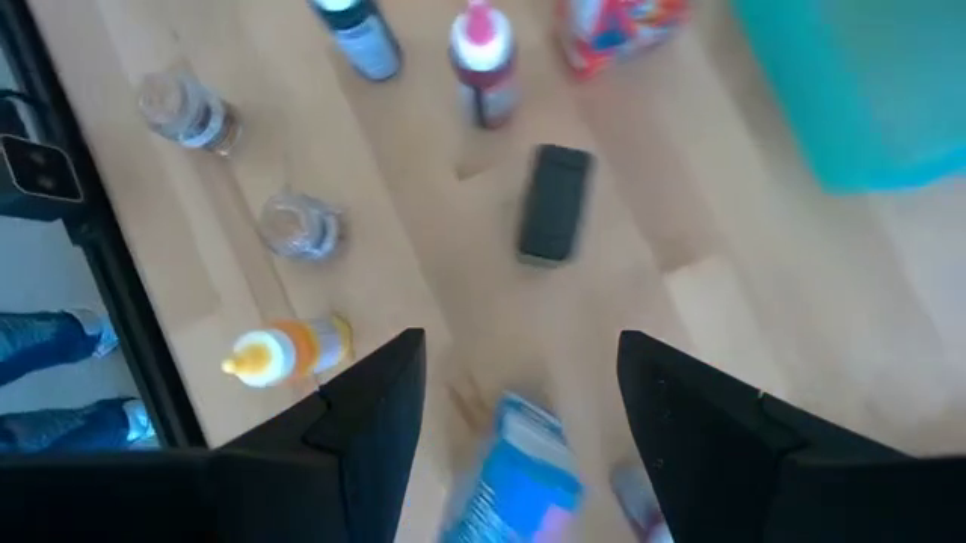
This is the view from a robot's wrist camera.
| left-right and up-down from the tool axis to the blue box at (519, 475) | right by 0.5 centimetres and down by 9.3 centimetres |
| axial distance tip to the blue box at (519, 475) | 6.0 centimetres |
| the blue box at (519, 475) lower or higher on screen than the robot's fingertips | lower |
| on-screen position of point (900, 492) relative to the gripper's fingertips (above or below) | below |
